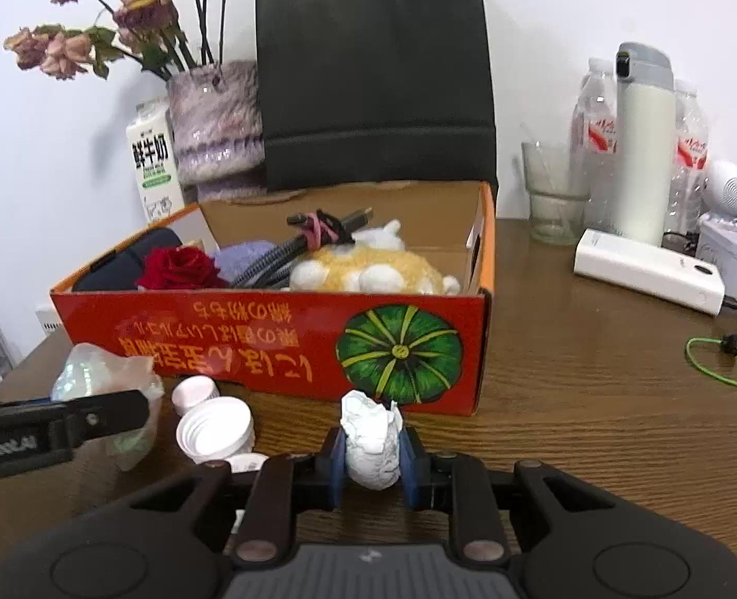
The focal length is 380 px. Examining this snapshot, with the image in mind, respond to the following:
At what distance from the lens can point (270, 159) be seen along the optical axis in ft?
1.371

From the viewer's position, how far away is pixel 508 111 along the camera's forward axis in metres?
0.435

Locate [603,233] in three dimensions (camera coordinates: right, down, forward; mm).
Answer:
(234, -73, 334)

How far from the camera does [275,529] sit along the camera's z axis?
0.058m

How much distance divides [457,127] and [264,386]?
302 millimetres

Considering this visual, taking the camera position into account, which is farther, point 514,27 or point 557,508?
point 514,27

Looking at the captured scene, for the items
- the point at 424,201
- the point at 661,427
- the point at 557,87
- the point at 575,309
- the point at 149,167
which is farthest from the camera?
the point at 149,167

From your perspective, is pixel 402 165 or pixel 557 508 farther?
pixel 402 165

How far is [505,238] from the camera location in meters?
0.420

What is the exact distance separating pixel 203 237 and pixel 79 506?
33.9 cm

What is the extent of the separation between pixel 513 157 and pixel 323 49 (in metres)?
0.273

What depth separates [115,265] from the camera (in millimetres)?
282

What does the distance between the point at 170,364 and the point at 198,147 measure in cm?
29.9

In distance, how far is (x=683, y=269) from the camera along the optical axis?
258mm

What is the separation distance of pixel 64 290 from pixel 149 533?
302 millimetres

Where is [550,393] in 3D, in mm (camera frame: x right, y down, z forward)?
(102, 50, 195)

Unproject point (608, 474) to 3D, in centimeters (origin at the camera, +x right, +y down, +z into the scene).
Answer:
(11.3, 7.8, 14.1)

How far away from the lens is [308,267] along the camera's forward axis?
0.776 ft

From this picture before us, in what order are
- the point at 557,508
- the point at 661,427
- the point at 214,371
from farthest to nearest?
1. the point at 214,371
2. the point at 661,427
3. the point at 557,508

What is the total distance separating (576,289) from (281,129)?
0.346 metres

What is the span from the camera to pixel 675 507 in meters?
0.114

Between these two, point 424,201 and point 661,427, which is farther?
point 424,201

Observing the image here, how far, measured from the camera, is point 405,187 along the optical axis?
1.183 feet
